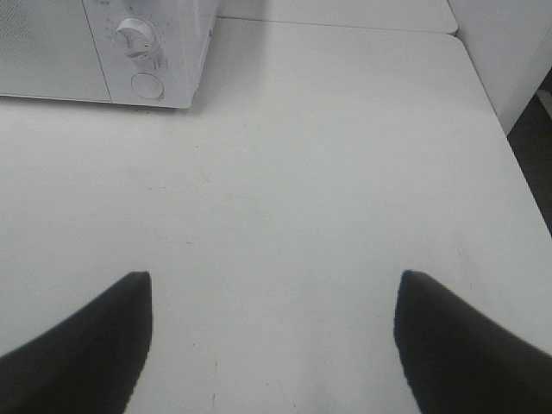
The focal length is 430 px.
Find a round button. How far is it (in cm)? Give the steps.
Pixel: (147, 85)
Edge pixels: (132, 86), (162, 86)
Apparent span = 162 - 132 = 30 px
Real span ≈ 3.4 cm
Depth = focal length · real span / apparent span = 430 · 3.4 / 30 = 48.7 cm
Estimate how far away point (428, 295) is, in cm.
10.2
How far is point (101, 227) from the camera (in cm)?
42.0
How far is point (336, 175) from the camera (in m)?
0.482
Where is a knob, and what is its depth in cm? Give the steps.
Pixel: (134, 34)
Edge pixels: (121, 45), (152, 28)
Apparent span = √((152 - 121)² + (45 - 28)²) = 35 px
Real span ≈ 3.5 cm
Depth = focal length · real span / apparent span = 430 · 3.5 / 35 = 43.0 cm
